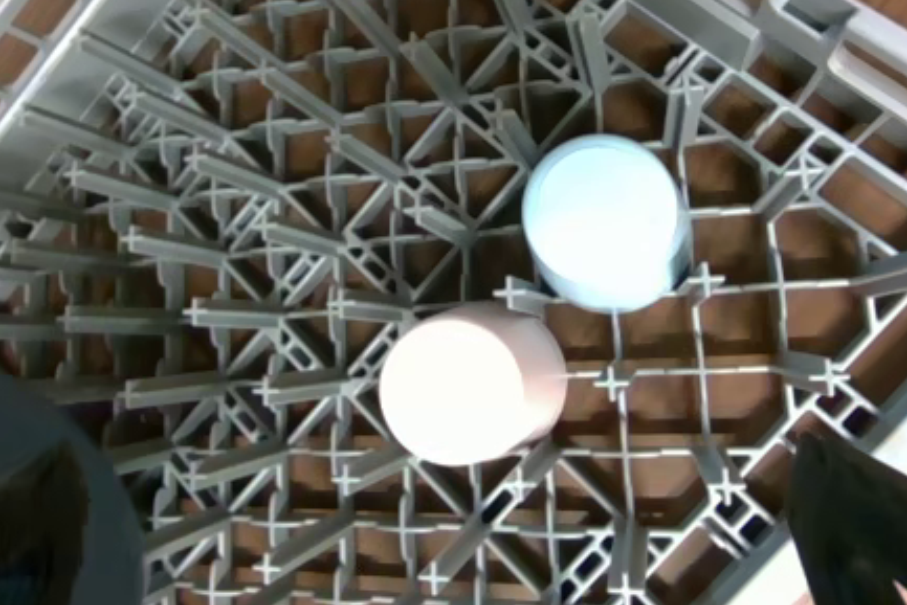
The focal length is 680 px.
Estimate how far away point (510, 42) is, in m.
0.370
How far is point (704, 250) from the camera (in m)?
0.338
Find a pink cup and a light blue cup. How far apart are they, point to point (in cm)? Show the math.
Pink cup: pixel (474, 386), depth ≈ 26.3 cm
Light blue cup: pixel (604, 216), depth ≈ 25.2 cm
Offset in the image plane ≈ 8.1 cm
Depth offset = 26.3 - 25.2 = 1.1 cm
Straight-line distance = √(offset in the image plane² + depth offset²) = √(8.1² + 1.1²) = 8.2 cm
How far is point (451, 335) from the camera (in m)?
0.266
